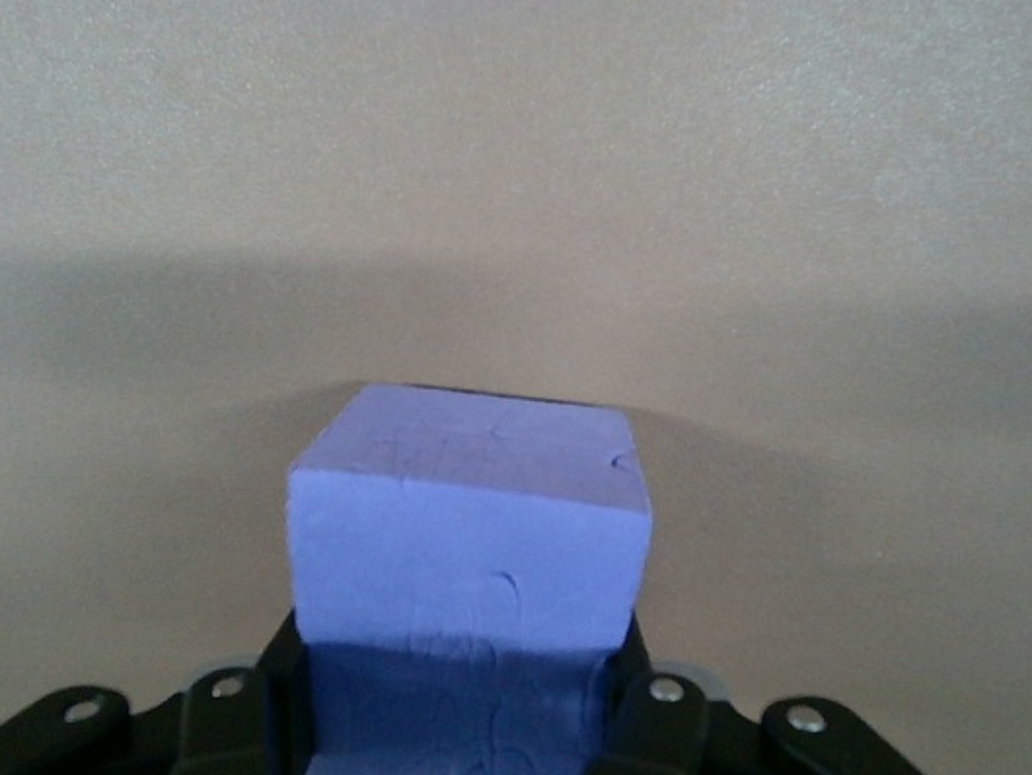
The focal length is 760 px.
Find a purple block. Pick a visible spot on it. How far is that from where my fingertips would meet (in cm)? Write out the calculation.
Where the fingertips would meet: pixel (467, 644), depth ≈ 16.4 cm
Purple block: pixel (472, 530), depth ≈ 12.0 cm
Ahead = object depth - fingertip depth = 12.0 - 16.4 = -4.4 cm
Right of the fingertips ≈ 0.4 cm
Down from the fingertips ≈ -3.5 cm
Total distance = sqrt(ahead^2 + right^2 + down^2) = sqrt((-4.4)^2 + 0.4^2 + (-3.5)^2) = 5.6 cm
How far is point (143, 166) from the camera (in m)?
0.176
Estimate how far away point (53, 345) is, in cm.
18.8
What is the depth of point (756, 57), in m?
0.163
